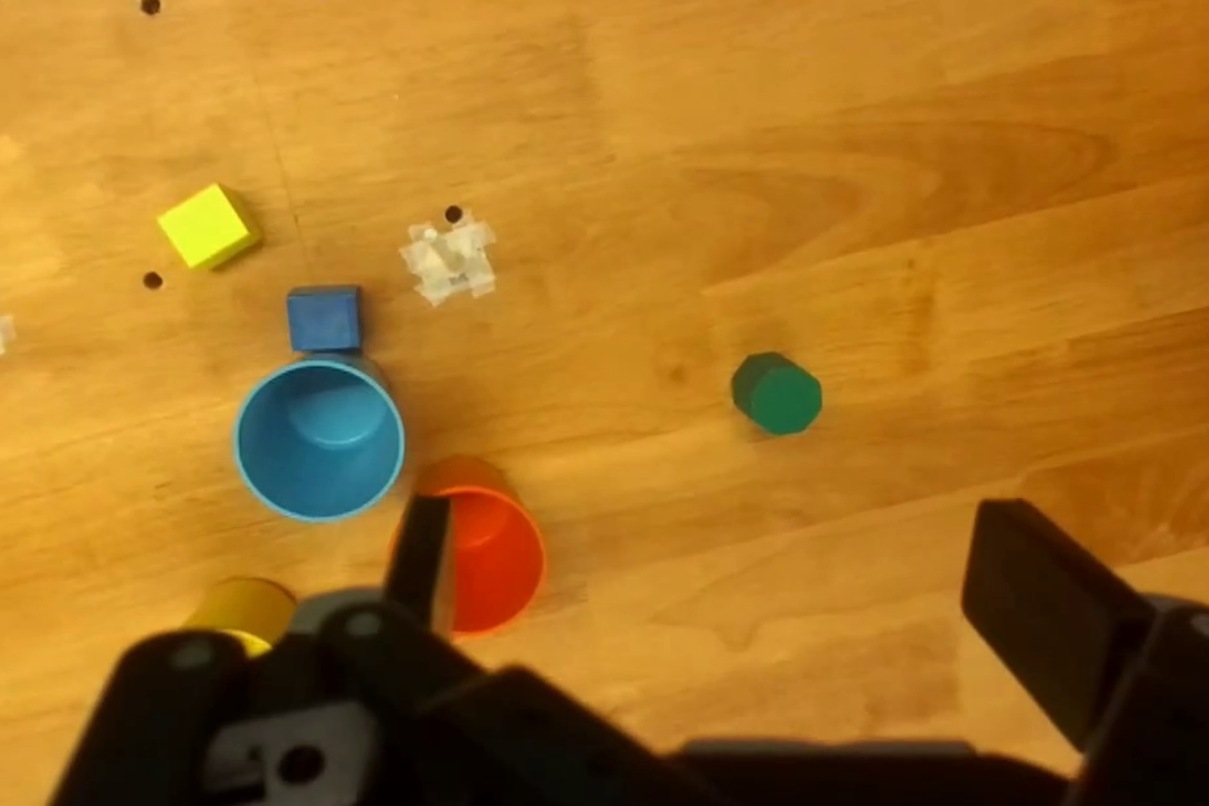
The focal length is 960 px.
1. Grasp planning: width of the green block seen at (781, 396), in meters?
0.05 meters
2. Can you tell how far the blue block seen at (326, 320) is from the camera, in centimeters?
48 centimeters
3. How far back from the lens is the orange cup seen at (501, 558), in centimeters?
53 centimeters
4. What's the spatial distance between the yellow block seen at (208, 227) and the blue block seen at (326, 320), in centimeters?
7 centimeters
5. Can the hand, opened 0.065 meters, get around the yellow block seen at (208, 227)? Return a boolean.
true
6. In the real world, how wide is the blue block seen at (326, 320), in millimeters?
37 millimeters
